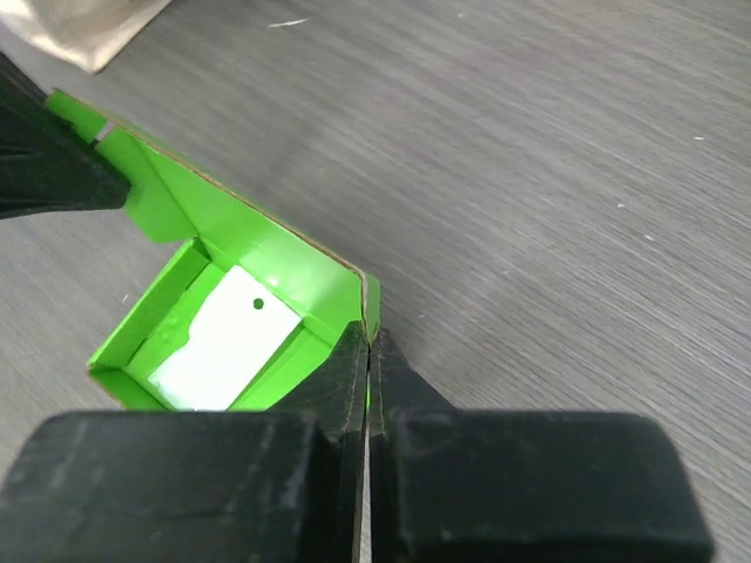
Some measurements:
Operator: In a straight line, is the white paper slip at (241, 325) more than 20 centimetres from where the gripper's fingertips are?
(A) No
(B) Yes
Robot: (A)
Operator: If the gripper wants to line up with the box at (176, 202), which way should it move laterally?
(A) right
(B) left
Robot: (B)
